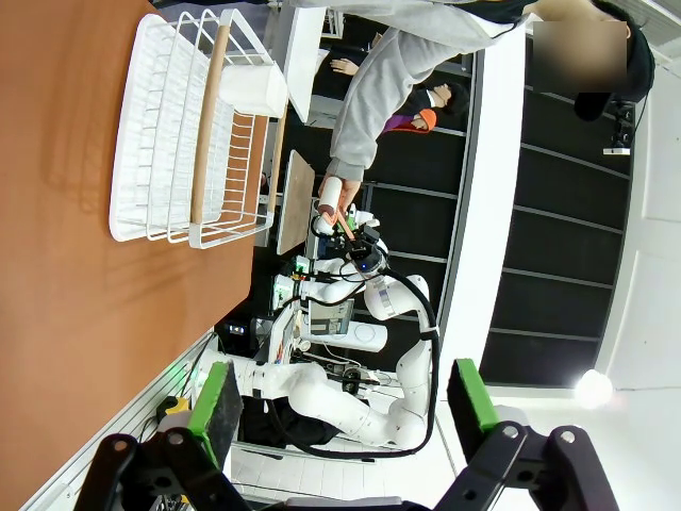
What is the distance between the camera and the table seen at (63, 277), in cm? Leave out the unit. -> 35
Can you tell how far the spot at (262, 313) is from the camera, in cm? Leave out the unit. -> 220
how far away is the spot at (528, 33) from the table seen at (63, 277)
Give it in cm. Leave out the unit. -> 454
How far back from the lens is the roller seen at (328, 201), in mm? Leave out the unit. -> 1131
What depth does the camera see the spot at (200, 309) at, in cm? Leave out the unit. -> 81
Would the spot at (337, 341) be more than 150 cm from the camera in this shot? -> Yes.
